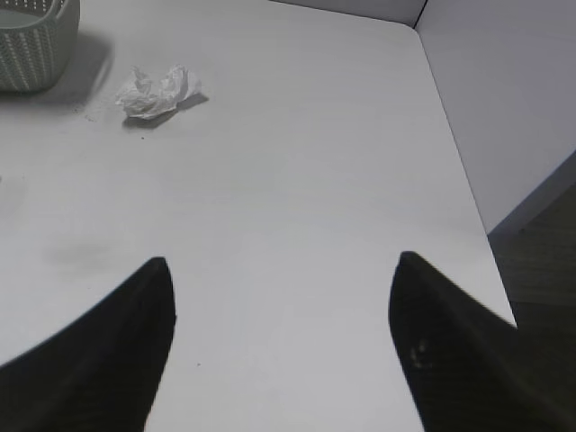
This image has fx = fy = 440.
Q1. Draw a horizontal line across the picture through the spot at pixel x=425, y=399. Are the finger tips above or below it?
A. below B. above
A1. B

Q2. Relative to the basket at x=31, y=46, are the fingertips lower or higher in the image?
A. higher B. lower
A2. B

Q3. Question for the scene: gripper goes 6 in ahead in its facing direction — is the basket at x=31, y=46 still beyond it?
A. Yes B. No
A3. A

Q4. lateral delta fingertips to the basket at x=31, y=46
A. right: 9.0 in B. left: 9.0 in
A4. B

